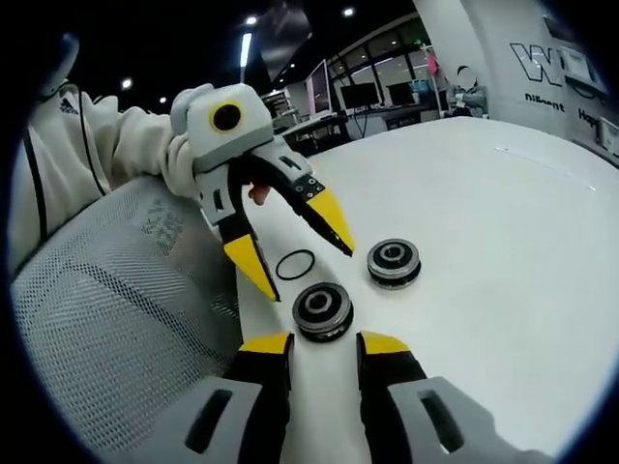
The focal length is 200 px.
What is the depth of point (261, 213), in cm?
36.2
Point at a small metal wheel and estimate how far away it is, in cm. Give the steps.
Pixel: (323, 311)
Edge pixels: (298, 325), (349, 299)
Size in pixels = √((349 - 298)² + (325 - 299)²) = 57 px
Actual size ≈ 3.9 cm
Depth = focal length × actual size / size in pixels = 200 × 3.9 / 57 = 13.7 cm
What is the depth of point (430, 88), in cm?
172.5
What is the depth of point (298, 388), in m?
0.105
